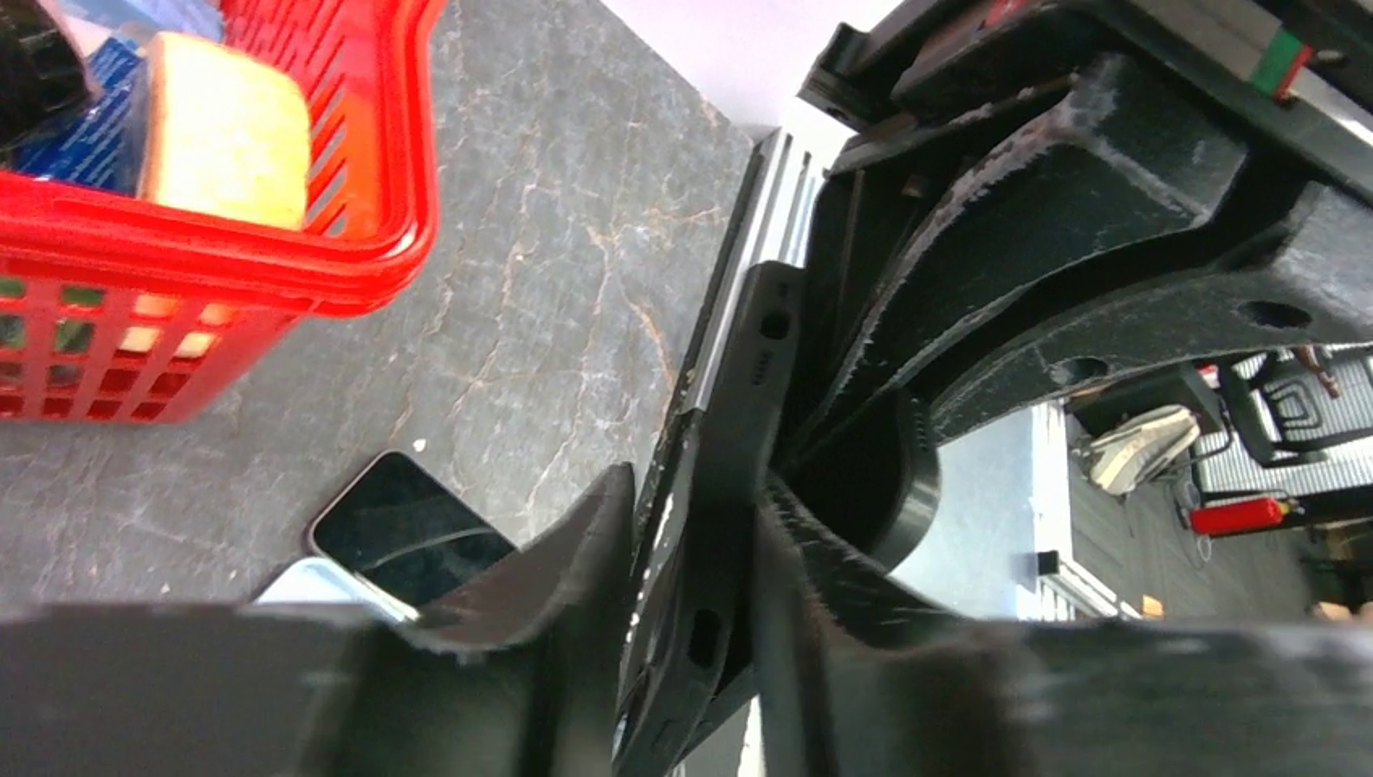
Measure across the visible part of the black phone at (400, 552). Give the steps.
Actual size ≈ 6.4 cm
Opposite edges: (372, 587), (450, 493)
Size in pixels = √((450 - 372)² + (587 - 493)²) = 122 px
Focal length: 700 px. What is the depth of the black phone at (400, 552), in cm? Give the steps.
Depth = focal length · actual size / size in pixels = 700 · 6.4 / 122 = 36.7 cm
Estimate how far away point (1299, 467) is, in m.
3.297
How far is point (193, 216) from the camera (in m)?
0.151
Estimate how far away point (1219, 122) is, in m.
0.079
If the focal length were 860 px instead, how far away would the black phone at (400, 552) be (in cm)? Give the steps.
Depth = focal length · actual size / size in pixels = 860 · 6.4 / 122 = 45.1 cm
